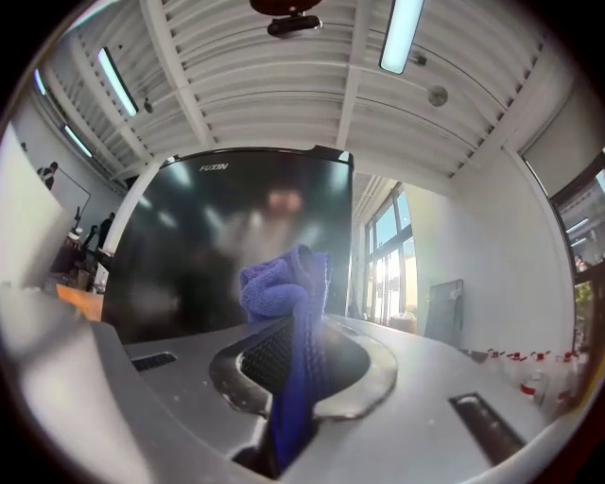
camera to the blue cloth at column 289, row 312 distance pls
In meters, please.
0.1 m
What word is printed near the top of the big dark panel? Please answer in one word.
FUXIN
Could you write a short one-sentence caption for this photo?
A gripper holds a bunched purple-blue cloth in front of a large, glossy dark panel in a bright white room.
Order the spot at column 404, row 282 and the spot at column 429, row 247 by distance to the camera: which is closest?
the spot at column 429, row 247
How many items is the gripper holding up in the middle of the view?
Just one
